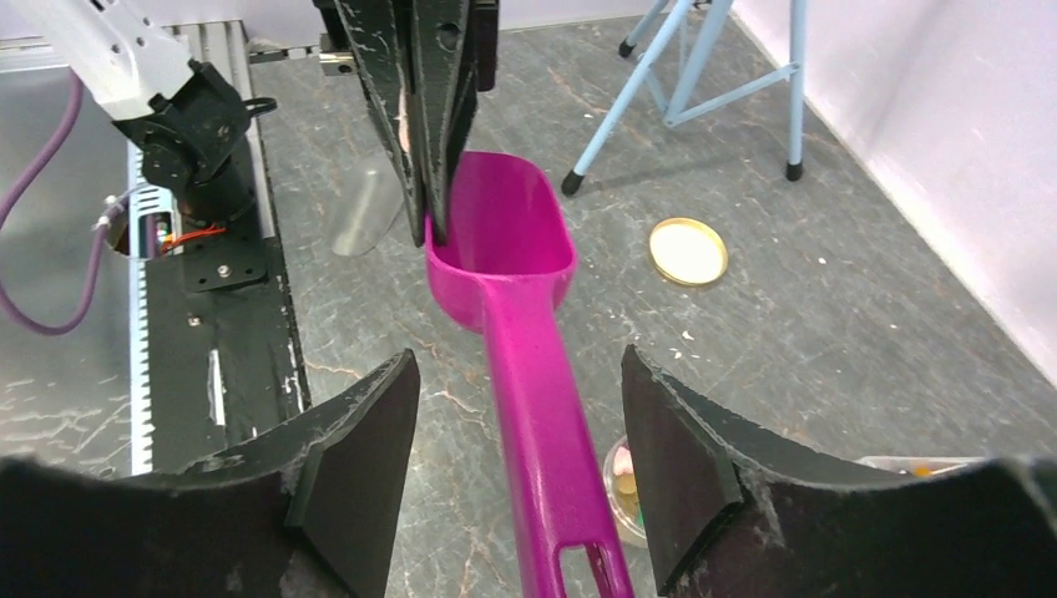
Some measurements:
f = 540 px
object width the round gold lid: 3 in
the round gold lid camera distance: 23 in
